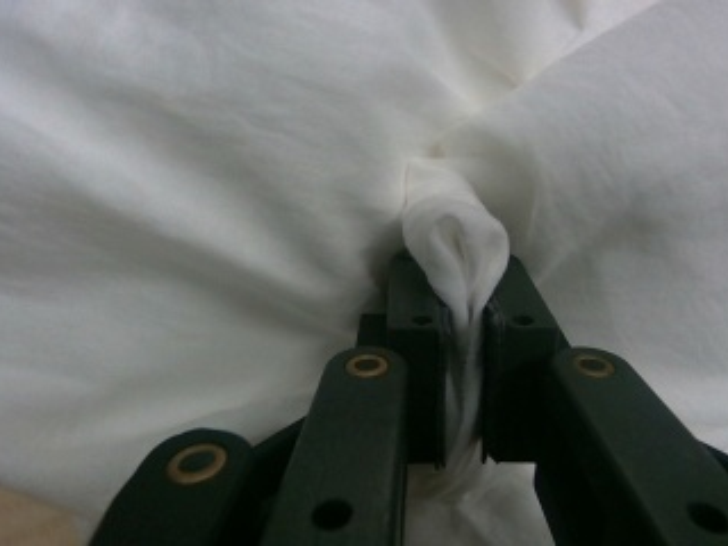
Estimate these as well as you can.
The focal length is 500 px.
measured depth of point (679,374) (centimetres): 12
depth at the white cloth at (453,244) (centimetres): 9
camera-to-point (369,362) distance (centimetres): 7
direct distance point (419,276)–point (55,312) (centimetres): 8
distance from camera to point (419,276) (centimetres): 10
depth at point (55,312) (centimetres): 11
